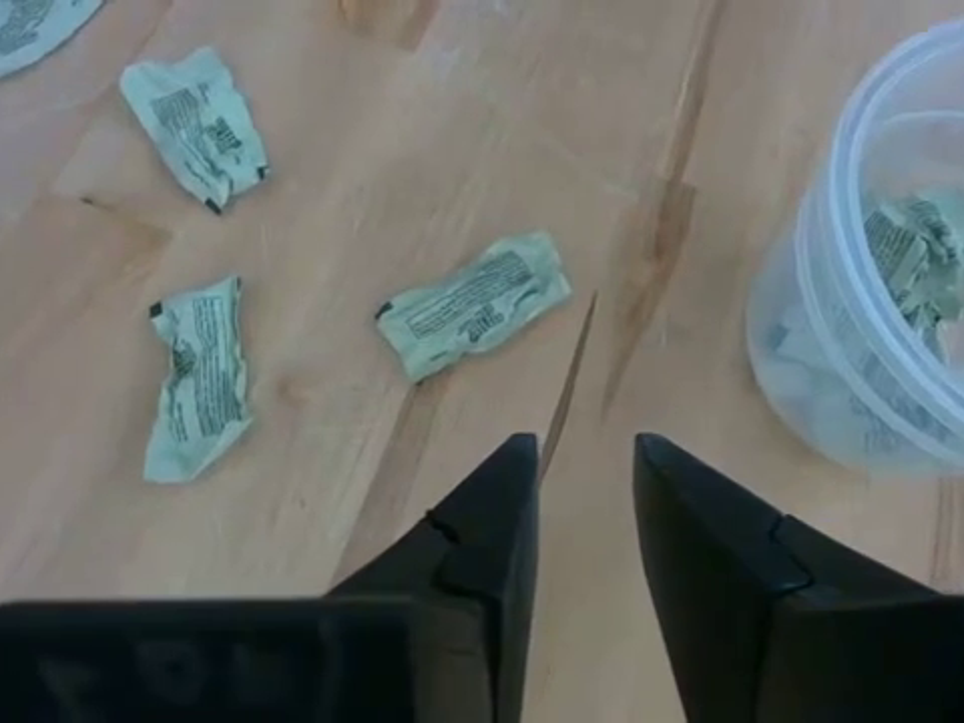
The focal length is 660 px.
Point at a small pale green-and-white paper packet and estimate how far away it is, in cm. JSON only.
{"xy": [201, 424], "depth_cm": 18.1}
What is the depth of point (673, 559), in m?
0.087
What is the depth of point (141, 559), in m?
0.174
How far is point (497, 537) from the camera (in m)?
0.070
